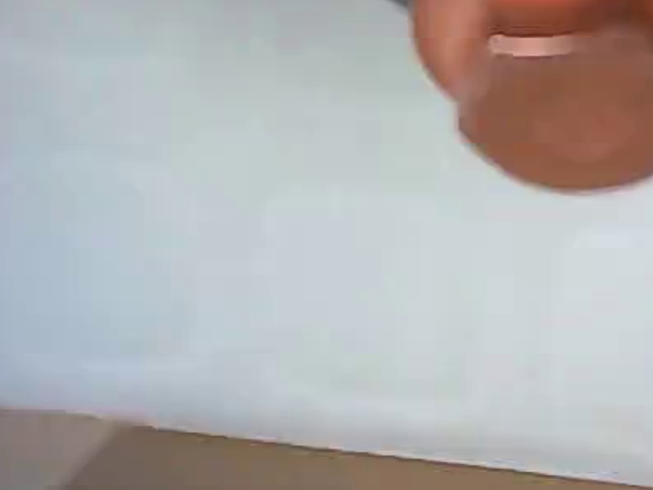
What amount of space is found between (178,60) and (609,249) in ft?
0.71

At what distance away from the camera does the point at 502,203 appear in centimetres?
34.1

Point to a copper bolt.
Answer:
[579, 48]

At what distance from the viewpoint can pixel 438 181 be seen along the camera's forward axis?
34.1 centimetres

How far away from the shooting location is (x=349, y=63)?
1.133ft

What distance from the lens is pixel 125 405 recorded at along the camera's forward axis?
0.990ft

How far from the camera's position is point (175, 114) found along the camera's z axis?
0.34 m

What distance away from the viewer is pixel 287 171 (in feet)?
1.12

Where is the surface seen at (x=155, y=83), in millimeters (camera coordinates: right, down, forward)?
(-79, -75, 346)

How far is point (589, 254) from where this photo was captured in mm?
333

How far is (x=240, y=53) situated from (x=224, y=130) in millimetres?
38

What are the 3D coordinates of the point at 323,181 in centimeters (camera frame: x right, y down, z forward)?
(-0.2, -2.9, 34.0)

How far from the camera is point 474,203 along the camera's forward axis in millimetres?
340
